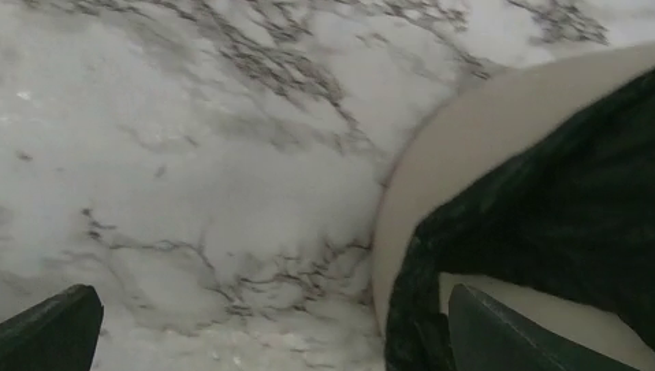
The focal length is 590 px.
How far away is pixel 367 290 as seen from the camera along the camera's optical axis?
0.32 m

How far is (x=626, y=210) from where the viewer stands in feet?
0.59

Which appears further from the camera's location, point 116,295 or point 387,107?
point 387,107

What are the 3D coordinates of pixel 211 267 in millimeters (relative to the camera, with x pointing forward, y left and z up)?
(274, 55, -39)

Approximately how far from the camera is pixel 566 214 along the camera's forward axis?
0.20m

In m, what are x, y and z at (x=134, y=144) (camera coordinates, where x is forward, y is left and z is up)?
(0.253, 0.083, 0.018)

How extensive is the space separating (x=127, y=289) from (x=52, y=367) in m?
0.14

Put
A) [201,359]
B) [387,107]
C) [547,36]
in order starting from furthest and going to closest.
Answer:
[547,36], [387,107], [201,359]

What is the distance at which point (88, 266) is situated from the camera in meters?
0.25

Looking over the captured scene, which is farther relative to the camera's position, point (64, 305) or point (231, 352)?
point (231, 352)

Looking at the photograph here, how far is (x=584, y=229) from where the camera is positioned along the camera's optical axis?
0.19 metres

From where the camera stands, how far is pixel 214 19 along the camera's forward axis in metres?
0.27

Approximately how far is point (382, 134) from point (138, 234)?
0.446 ft

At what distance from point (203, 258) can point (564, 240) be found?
6.15 inches

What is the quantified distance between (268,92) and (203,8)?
0.05 meters

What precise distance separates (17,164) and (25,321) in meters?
0.14

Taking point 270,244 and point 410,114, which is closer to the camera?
point 270,244

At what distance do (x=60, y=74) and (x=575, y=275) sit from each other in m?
0.21

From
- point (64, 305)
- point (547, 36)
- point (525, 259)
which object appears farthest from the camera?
point (547, 36)

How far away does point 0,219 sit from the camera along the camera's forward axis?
0.23 metres

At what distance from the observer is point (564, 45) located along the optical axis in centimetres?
37.8

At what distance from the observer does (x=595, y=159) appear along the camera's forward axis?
192mm

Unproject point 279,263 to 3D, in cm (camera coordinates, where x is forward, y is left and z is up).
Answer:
(29.2, 2.4, -3.9)
